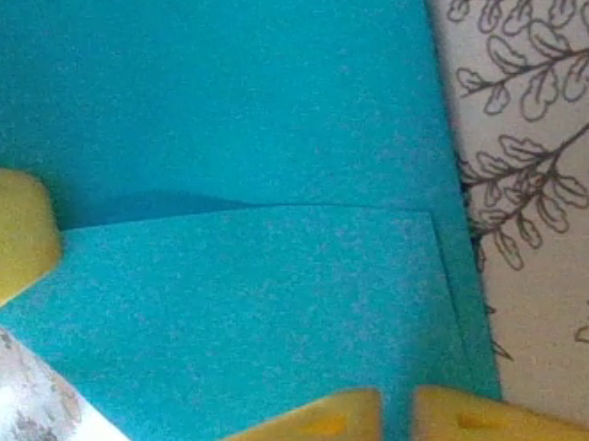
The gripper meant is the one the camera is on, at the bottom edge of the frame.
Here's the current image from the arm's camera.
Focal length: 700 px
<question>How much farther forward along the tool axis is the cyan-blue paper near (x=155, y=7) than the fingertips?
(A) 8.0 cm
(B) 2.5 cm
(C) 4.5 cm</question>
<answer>(B)</answer>
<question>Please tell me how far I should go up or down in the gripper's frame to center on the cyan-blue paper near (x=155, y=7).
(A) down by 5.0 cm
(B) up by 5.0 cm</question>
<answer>(B)</answer>
